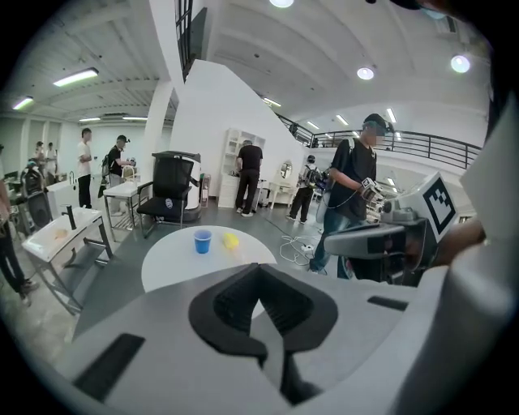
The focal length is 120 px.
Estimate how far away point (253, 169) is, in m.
2.469
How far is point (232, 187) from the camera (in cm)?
276.2
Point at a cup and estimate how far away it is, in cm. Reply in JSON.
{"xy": [202, 241], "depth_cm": 41.7}
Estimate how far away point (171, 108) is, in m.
2.675
